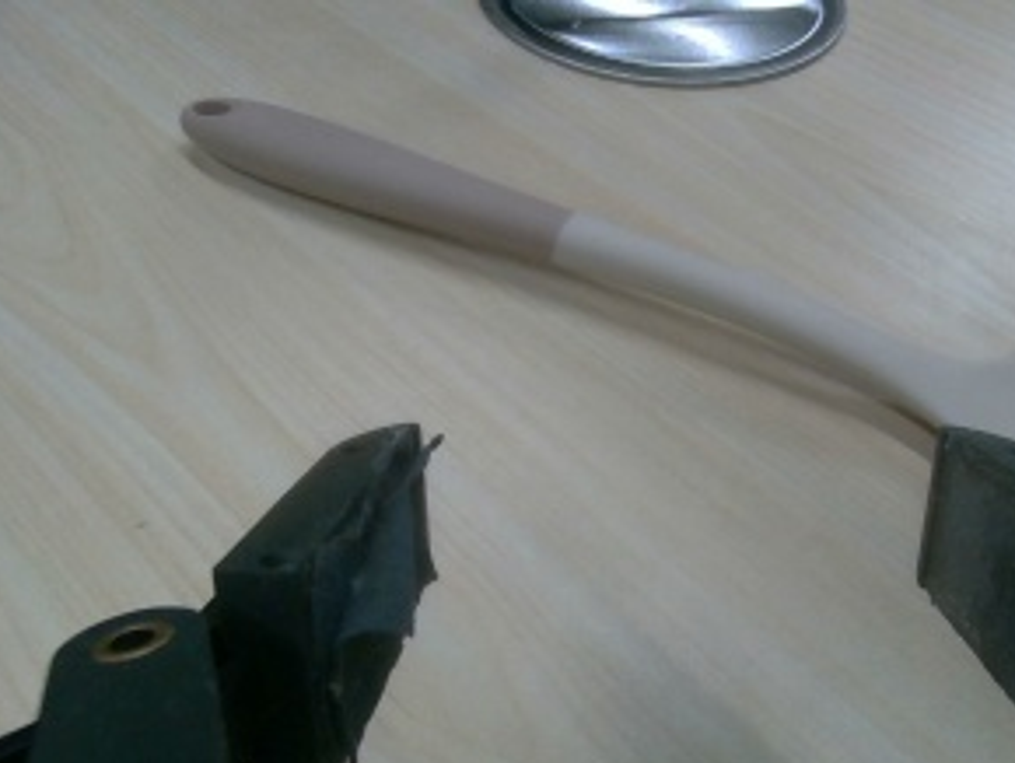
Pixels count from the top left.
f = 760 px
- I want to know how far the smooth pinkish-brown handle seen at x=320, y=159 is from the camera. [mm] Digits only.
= 215
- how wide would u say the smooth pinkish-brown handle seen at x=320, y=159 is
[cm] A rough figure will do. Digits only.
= 2
